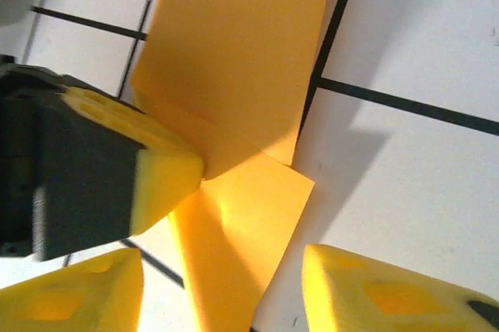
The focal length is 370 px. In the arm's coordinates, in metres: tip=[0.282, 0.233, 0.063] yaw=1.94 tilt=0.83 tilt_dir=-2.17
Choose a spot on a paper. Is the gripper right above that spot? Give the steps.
Paper: at (241, 23)
Where the gripper would land: (293, 244)
Error right in the picture ≈ -0.017 m
Error up in the picture ≈ 0.092 m
Picture right, in the arm's axes = (cos(yaw), sin(yaw)) = (cos(1.94), sin(1.94)) = (-0.361, 0.933)
Picture up, in the arm's axes = (-sin(yaw), cos(yaw)) = (-0.933, -0.361)
Move = error right * picture right + error up * picture up = -0.017 * (-0.361, 0.933) + 0.092 * (-0.933, -0.361) = (-0.080, -0.049) m
Goal = tip + move = (0.282, 0.233) + (-0.080, -0.049) = (0.202, 0.184) m
Distance to move = sqrt((-0.080)^2 + (-0.049)^2) = 0.094 m
Lined up (within 0.02 m)? 0.094 >= 0.02, so no
